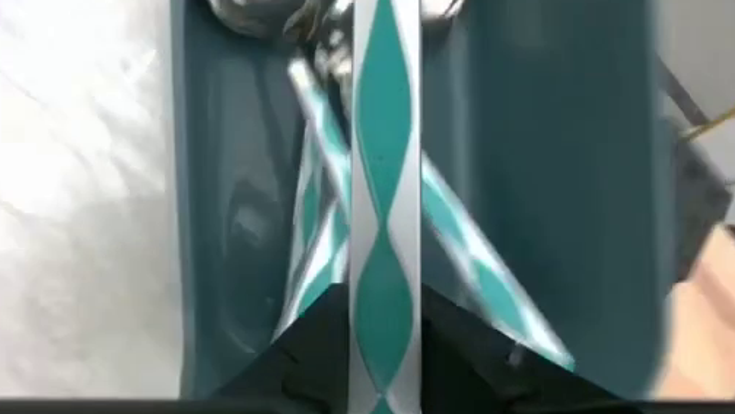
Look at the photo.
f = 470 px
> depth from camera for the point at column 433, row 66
198 millimetres
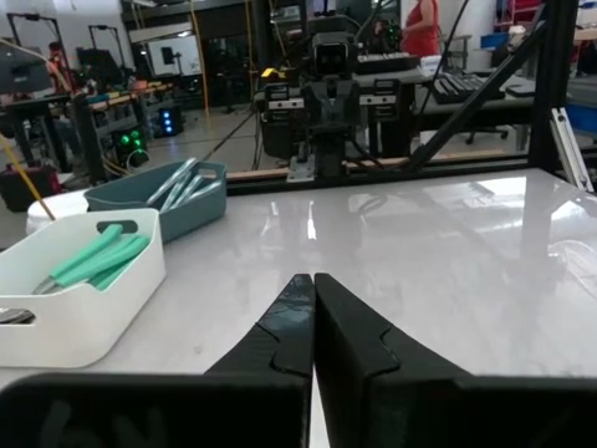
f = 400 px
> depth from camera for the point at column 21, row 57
3128 millimetres
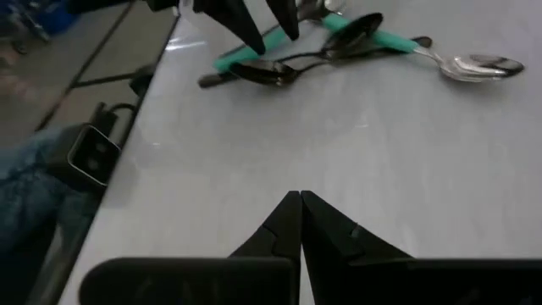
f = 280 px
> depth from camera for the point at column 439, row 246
161 millimetres
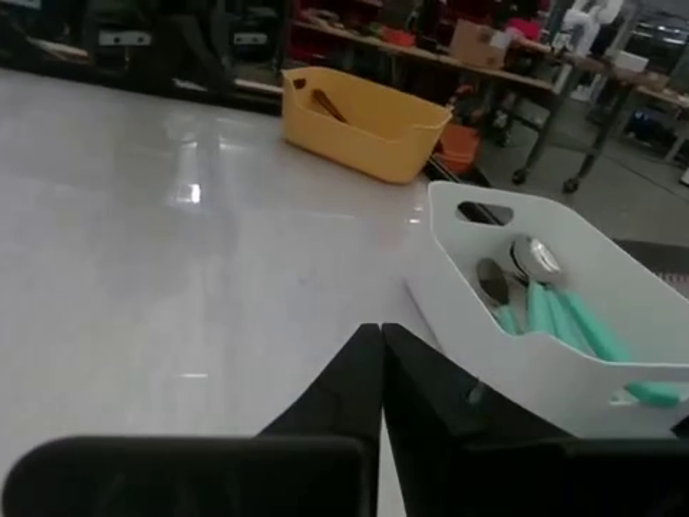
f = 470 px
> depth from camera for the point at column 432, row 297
329 millimetres
